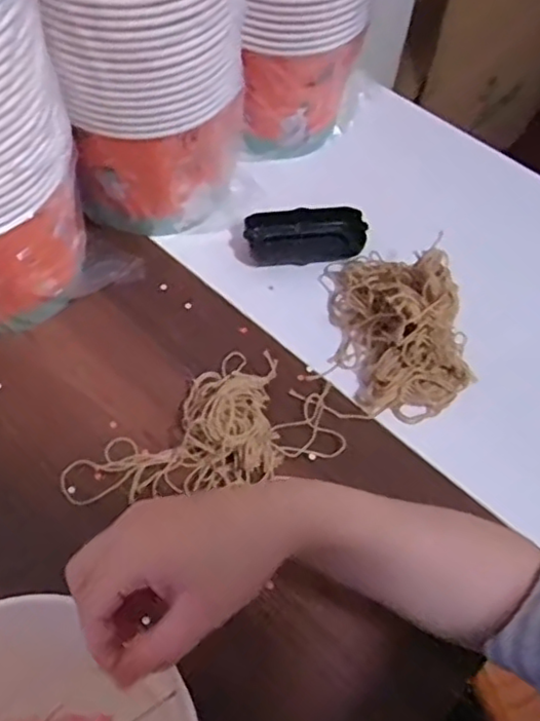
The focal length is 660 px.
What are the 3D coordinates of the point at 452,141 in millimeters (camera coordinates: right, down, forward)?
(208, -251, 767)

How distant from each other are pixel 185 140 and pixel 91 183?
113 mm

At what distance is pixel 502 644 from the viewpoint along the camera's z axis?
15.21 inches

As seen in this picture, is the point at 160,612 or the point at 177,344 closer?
the point at 160,612

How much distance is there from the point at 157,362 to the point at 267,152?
0.27 m

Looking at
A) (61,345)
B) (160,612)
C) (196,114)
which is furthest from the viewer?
(61,345)

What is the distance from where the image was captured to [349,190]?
2.936 ft

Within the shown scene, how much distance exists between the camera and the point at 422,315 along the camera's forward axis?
0.54 m

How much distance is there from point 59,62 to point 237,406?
0.914ft

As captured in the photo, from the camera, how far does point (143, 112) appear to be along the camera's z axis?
50.1 centimetres

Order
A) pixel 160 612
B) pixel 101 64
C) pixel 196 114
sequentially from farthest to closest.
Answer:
pixel 196 114 → pixel 101 64 → pixel 160 612

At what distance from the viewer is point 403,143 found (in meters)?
0.80

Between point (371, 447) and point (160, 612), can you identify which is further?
point (371, 447)

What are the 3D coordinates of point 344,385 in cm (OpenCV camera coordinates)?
(6.3, 2.2, 56.8)

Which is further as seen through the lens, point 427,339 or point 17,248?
point 427,339

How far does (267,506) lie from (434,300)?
28.4 centimetres

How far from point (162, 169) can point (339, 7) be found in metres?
0.21

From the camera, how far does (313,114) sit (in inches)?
26.25

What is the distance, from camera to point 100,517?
1.612 feet

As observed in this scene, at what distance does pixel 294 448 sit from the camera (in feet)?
1.74

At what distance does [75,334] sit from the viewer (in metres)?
0.58

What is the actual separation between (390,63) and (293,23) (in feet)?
2.13

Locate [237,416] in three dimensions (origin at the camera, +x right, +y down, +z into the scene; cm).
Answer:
(-2.5, 4.3, 50.3)
